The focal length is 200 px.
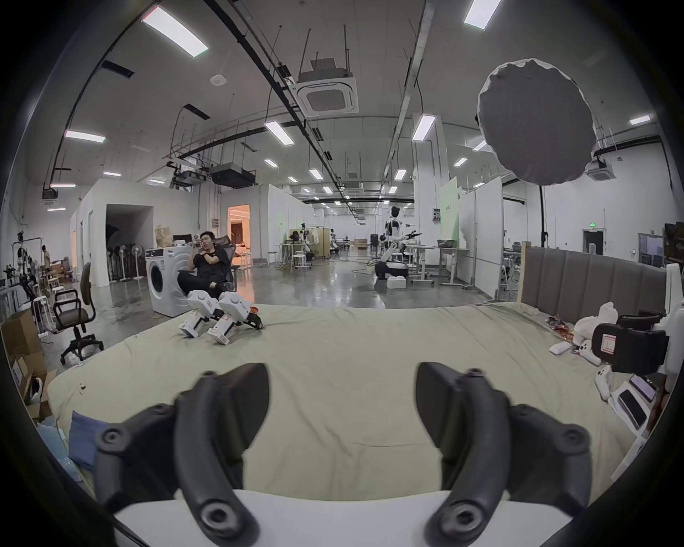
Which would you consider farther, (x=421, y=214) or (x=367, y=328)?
(x=421, y=214)

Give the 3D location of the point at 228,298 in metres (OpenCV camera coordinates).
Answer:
(-0.433, 0.094, 0.685)

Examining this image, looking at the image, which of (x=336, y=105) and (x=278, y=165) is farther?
(x=278, y=165)

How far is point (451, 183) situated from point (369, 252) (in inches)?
153.20

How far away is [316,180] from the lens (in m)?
7.271

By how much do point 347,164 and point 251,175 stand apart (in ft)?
11.954

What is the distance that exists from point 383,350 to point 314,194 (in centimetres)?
773.1

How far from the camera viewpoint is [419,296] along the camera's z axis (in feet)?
9.878

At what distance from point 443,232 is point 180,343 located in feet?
15.114

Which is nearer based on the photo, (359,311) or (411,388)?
(411,388)

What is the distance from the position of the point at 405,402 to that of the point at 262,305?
93.5 centimetres

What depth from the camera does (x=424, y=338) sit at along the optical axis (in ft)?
2.245

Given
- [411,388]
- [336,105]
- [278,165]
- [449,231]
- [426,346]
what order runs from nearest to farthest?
[411,388] < [426,346] < [336,105] < [449,231] < [278,165]

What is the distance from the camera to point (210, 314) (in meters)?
0.755

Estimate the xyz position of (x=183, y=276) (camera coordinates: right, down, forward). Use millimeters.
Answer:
(-1351, 24, 1371)

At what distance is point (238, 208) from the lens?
6525 mm

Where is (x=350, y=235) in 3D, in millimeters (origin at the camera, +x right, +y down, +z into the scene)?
(273, -1402, 7182)

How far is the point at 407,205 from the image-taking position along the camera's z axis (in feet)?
22.651

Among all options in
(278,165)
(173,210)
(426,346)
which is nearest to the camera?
(426,346)

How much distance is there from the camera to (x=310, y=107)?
2.736 m

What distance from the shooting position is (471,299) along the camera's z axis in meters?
2.644

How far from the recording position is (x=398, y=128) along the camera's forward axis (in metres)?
4.573

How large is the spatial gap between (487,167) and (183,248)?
28.711 ft
